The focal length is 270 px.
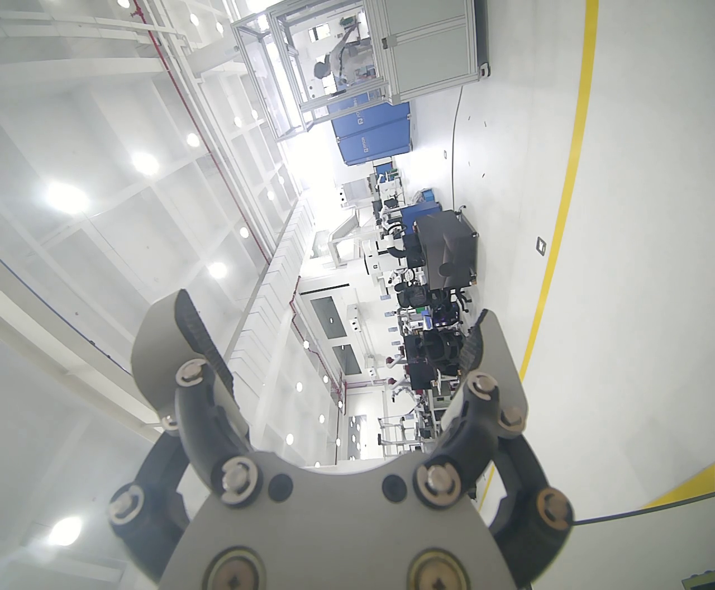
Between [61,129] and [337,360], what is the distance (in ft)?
24.205

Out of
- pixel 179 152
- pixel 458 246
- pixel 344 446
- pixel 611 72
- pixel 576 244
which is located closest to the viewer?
pixel 611 72

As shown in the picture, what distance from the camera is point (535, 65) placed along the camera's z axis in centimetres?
129.6

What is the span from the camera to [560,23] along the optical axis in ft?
3.350

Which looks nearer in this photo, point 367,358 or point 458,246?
point 458,246

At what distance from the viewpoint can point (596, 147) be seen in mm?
1042

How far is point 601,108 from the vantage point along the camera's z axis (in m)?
0.956

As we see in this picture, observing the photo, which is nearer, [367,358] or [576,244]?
[576,244]

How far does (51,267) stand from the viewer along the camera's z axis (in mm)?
2786

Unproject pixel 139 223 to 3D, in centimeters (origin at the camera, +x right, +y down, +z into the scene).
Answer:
(-310.9, -115.1, 397.4)

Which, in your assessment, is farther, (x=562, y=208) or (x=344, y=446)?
(x=344, y=446)

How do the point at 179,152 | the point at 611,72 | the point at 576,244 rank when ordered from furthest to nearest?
the point at 179,152 > the point at 576,244 > the point at 611,72

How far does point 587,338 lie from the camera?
1.310 meters

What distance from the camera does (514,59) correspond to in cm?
145.0

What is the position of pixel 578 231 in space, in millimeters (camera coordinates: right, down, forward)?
(1175, -334, 1269)

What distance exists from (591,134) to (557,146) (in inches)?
11.16

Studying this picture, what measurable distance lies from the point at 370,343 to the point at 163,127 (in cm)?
686.6

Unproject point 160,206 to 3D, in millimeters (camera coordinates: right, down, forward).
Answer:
(-2988, -1503, 4260)

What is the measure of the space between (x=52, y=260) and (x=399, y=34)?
4.058 m

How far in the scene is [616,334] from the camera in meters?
1.080

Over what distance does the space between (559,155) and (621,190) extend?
19.00 inches

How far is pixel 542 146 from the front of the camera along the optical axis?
56.52 inches

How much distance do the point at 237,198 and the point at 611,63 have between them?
628.7cm
